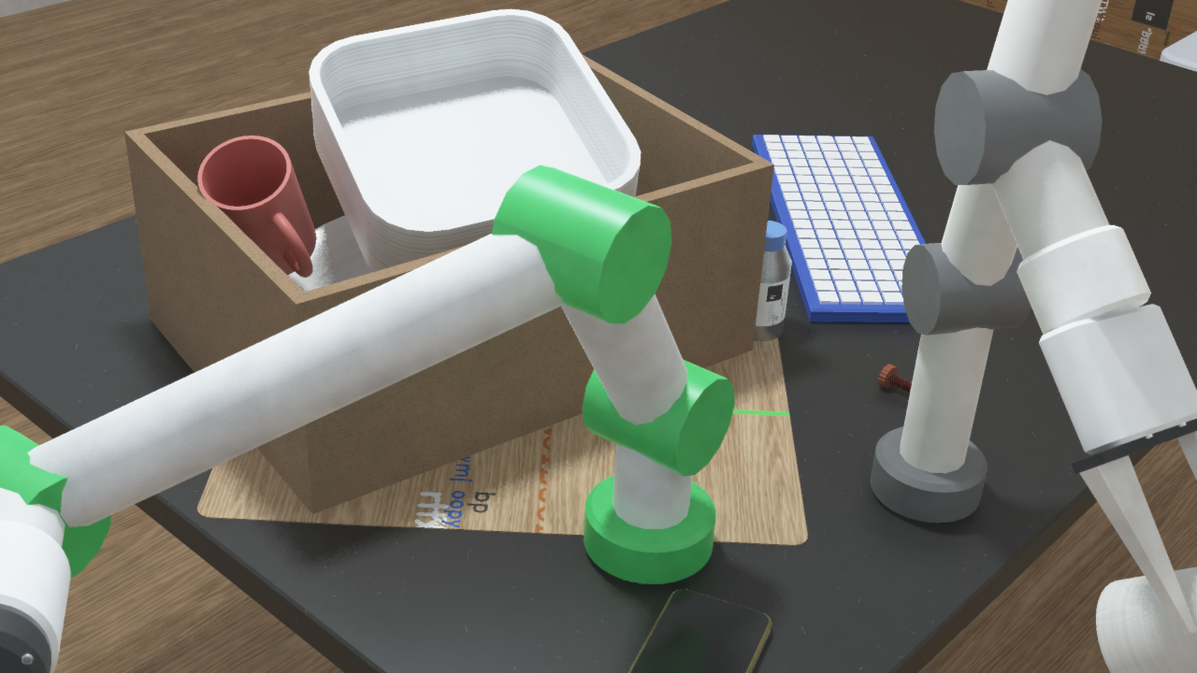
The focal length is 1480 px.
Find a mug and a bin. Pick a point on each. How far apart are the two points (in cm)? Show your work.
Mug: at (252, 182), depth ≈ 111.5 cm
Bin: at (457, 127), depth ≈ 119.1 cm
Gap across the image ≈ 15.7 cm
Depth gap = 119.1 - 111.5 = 7.6 cm
Total distance = sqrt(gap across the image^2 + depth gap^2) = sqrt(15.7^2 + 7.6^2) = 17.4 cm
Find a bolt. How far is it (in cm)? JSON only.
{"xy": [892, 378], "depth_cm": 118.0}
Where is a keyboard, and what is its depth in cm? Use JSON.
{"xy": [841, 225], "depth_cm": 138.7}
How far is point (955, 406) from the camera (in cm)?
100.7
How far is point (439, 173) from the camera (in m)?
1.154
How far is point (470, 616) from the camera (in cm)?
94.6
